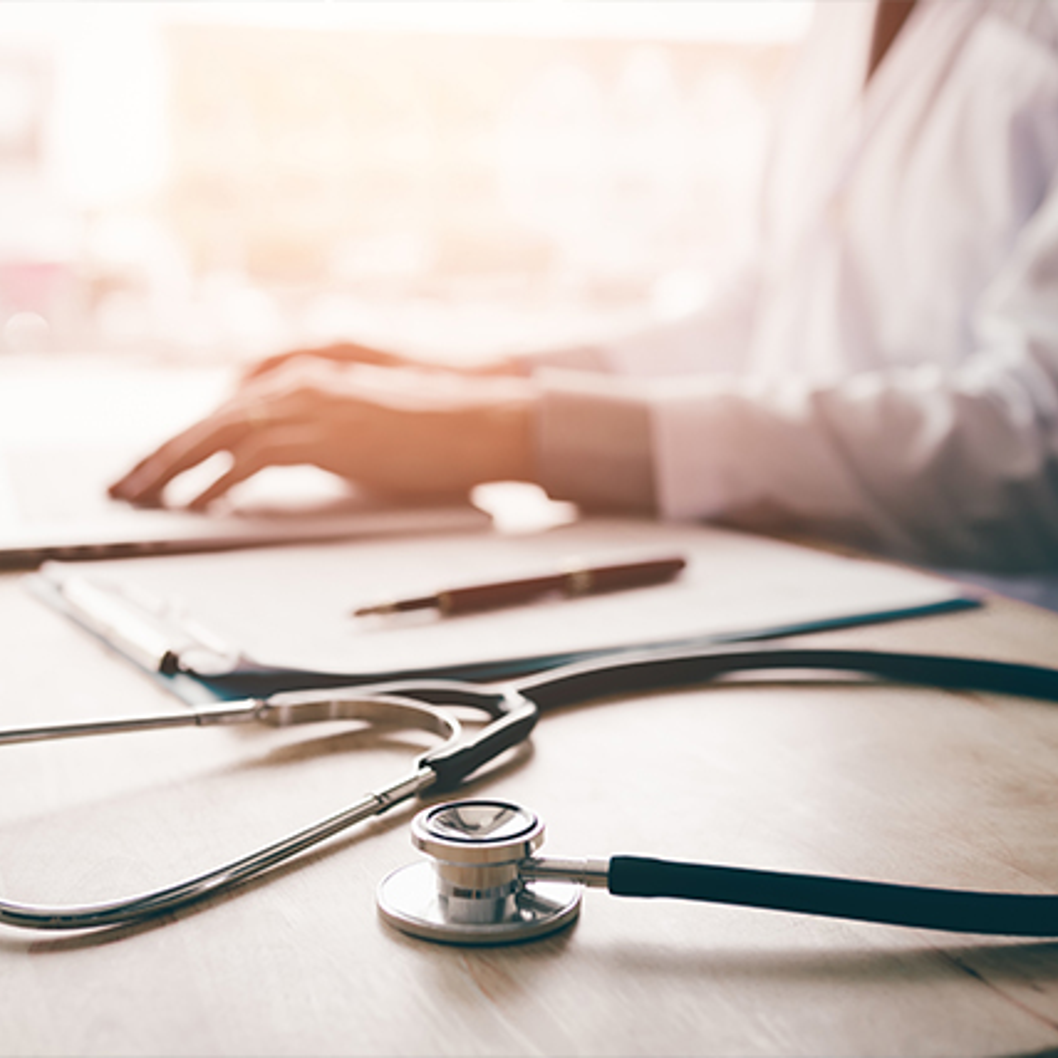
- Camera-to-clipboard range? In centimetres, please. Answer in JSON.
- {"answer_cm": 57.6}
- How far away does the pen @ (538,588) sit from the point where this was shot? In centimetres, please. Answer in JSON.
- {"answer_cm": 63.4}
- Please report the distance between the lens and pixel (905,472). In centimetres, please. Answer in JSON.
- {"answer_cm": 80.0}
